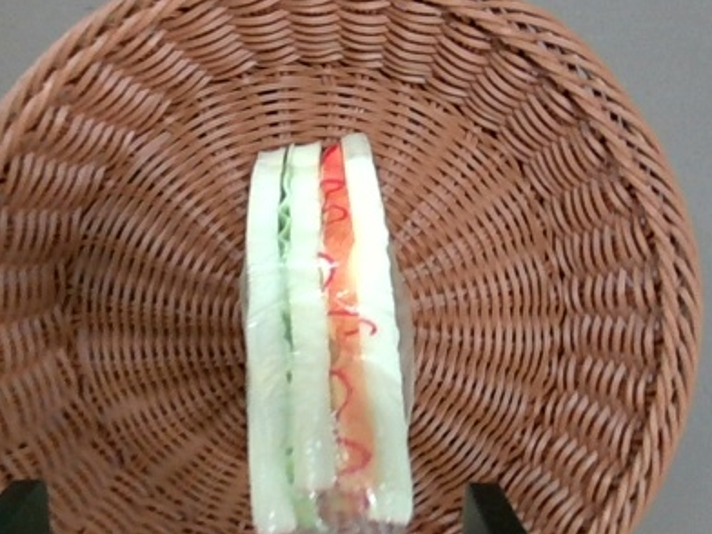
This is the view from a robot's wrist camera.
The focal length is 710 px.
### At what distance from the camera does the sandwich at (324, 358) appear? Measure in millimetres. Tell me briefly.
The sandwich at (324, 358) sits 220 mm from the camera.

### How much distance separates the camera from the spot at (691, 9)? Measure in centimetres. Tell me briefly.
The spot at (691, 9) sits 31.9 cm from the camera.

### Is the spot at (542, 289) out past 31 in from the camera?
no

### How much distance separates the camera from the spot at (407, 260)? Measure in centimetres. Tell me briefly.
The spot at (407, 260) sits 30.8 cm from the camera.

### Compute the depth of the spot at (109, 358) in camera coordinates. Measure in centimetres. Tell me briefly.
From the viewpoint of this photo, the spot at (109, 358) is 30.9 cm away.

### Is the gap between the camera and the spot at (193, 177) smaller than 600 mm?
yes

